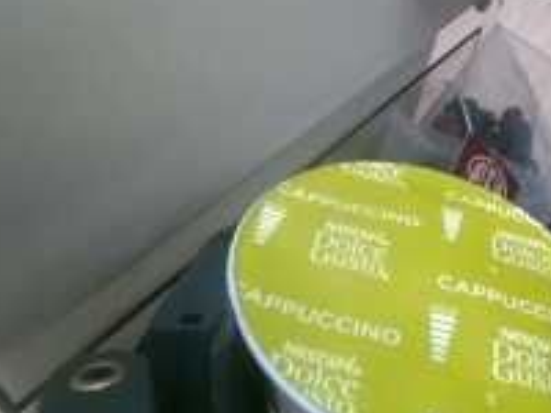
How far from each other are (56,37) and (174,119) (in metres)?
0.02

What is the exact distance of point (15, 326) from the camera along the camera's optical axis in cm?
8.0

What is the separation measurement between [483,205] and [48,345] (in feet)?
0.21

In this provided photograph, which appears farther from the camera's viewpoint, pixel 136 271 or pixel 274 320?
pixel 136 271

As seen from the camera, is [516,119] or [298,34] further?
[516,119]

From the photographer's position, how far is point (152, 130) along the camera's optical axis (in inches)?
3.53

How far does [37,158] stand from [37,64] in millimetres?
11

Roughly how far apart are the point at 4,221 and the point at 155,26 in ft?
0.10

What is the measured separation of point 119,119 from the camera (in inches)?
3.32

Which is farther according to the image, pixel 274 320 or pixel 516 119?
pixel 516 119

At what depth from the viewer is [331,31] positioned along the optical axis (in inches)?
4.50

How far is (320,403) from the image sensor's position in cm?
6.4

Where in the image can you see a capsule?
(422,309)

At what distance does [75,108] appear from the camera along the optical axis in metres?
0.08

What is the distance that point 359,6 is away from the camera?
4.66 inches

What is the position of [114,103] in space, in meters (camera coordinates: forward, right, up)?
(0.083, -0.021, 0.013)

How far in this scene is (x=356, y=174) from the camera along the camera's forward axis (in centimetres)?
8.8

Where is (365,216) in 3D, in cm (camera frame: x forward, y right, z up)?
(8.2, 1.3, -0.1)

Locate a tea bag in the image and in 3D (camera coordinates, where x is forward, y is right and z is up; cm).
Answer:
(489,150), at (15.0, 5.6, 1.5)
